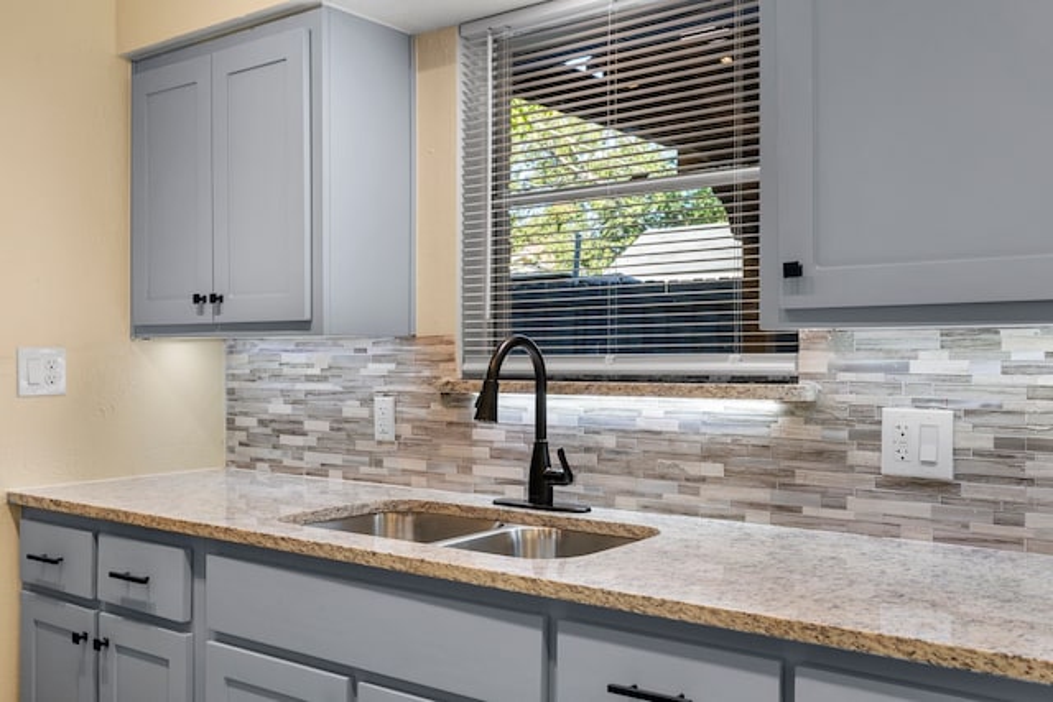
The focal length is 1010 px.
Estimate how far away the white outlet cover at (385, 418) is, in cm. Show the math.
Endpoints: (384, 394), (384, 441)
True size ~ 12.9 cm
Size in the image = 441 - 394 = 47 px
Depth = focal length * true size / size in the image = 1010 * 12.9 / 47 = 277.2 cm
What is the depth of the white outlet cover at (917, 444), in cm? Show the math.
Endpoints: (917, 408), (917, 478)
True size ~ 13.3 cm
Size in the image = 478 - 408 = 70 px
Depth = focal length * true size / size in the image = 1010 * 13.3 / 70 = 191.9 cm
